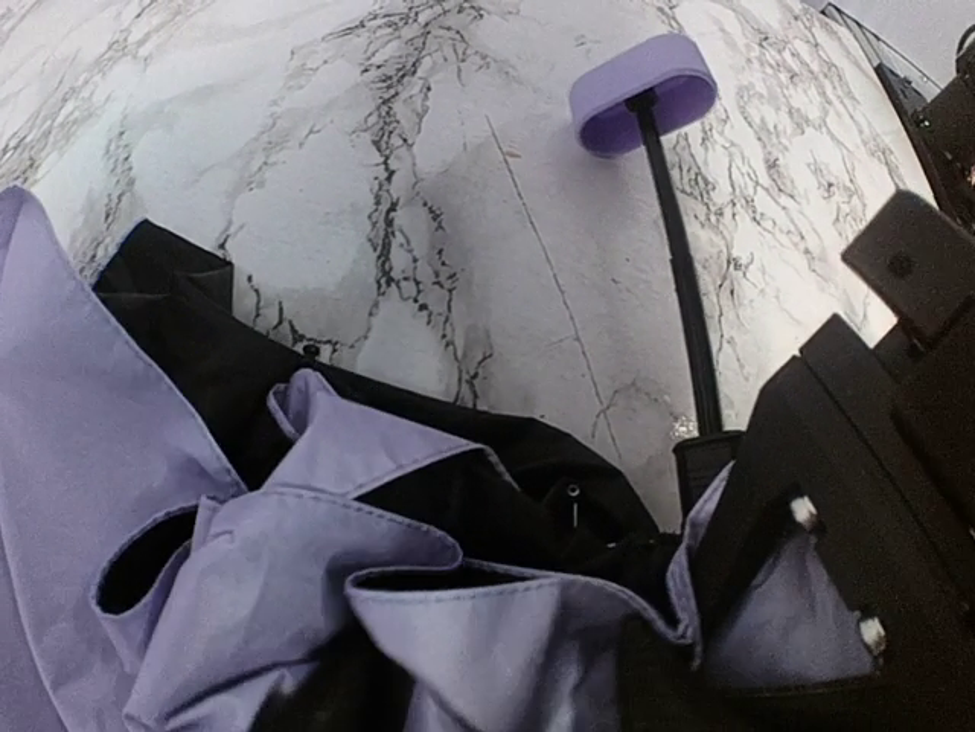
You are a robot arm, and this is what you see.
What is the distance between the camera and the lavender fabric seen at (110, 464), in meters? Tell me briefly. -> Close to 0.102m.
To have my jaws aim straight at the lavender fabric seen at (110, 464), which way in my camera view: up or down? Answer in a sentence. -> Move the hand up.
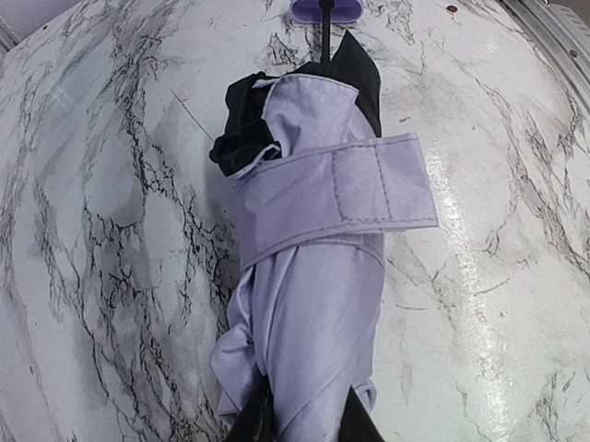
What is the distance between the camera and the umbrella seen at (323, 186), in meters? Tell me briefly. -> Close to 0.088m.
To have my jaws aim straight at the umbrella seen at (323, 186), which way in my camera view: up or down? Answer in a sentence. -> Move the hand up.
